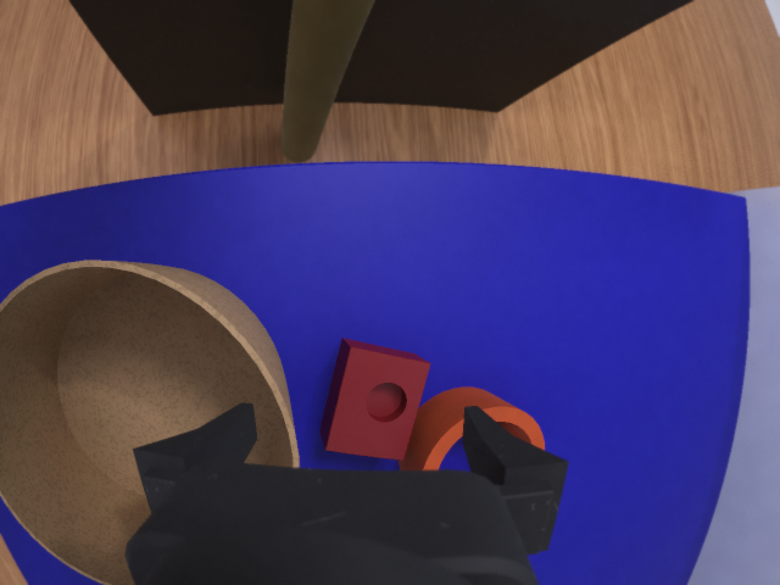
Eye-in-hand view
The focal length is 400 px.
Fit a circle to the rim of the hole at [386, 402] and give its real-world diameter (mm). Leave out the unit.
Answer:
26
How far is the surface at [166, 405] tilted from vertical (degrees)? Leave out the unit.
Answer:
90
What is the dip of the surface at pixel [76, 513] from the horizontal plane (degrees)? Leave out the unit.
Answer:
89
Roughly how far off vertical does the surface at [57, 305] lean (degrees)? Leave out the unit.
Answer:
1
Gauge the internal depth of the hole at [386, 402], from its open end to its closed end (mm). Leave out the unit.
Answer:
10
